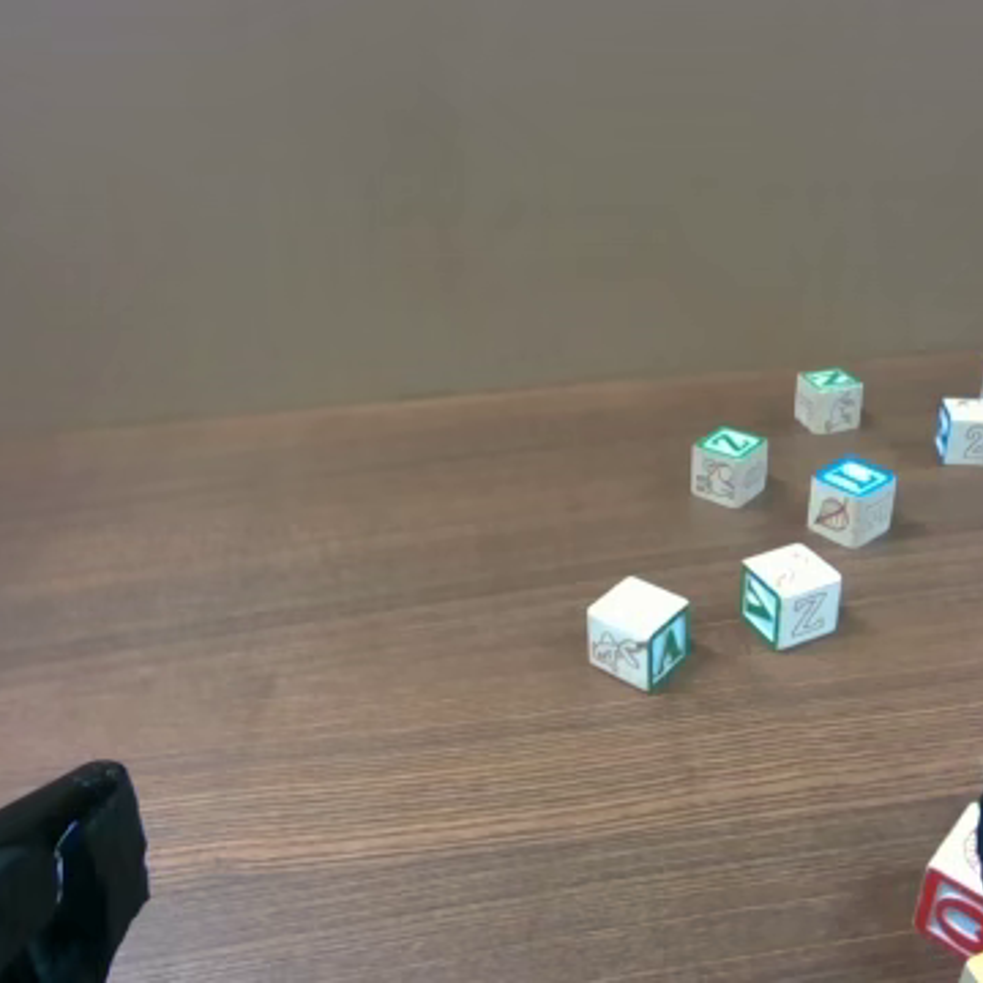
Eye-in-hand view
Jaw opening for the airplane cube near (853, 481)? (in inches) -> 1.5 in
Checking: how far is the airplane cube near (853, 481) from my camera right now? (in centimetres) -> 42.9 cm
